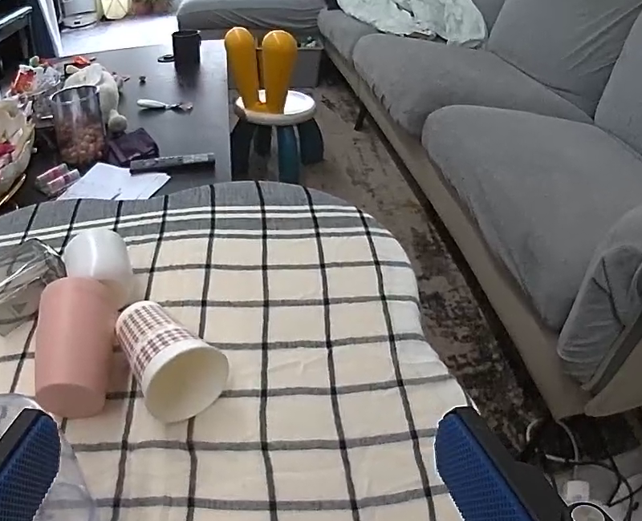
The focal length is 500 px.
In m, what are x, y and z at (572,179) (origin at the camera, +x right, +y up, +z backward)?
(0.521, 0.165, -0.914)

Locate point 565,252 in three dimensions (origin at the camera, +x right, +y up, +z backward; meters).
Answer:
(0.404, 0.015, -0.745)

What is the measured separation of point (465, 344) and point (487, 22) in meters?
1.468

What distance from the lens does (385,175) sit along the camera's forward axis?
1.693 meters

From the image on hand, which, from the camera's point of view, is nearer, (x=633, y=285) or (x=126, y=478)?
(x=126, y=478)

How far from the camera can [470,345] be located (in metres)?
1.098

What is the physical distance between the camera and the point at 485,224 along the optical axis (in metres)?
0.947

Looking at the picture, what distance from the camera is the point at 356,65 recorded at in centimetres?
172.0

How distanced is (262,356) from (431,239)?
3.490ft

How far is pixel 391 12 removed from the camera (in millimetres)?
1897

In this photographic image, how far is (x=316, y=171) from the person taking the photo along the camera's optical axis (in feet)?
5.528

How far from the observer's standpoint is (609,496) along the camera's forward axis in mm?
787

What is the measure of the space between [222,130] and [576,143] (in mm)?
845

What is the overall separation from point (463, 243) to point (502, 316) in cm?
22.8

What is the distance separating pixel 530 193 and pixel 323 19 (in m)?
1.708

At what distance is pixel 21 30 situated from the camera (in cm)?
247.8

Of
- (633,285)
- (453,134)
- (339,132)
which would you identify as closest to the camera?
(633,285)

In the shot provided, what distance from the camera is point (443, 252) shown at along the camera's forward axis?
1368mm

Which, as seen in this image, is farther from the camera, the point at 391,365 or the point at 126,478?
the point at 391,365

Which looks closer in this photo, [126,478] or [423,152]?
[126,478]

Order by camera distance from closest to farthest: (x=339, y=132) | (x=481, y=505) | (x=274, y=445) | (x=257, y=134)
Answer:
(x=481, y=505) < (x=274, y=445) < (x=257, y=134) < (x=339, y=132)

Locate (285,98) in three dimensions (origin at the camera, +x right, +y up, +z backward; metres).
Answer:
(-0.099, 0.495, -1.450)
